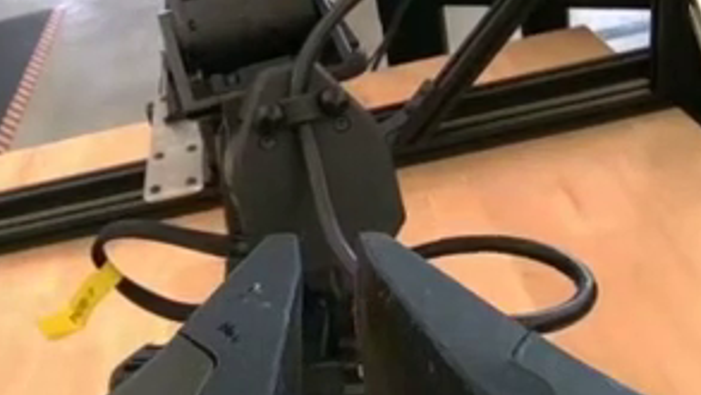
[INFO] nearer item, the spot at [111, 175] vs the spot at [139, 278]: The spot at [139, 278].
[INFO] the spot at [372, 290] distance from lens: 0.10 metres.
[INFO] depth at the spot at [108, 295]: 0.56 metres.
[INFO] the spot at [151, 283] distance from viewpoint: 0.56 metres.
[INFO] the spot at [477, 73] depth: 0.60 metres.
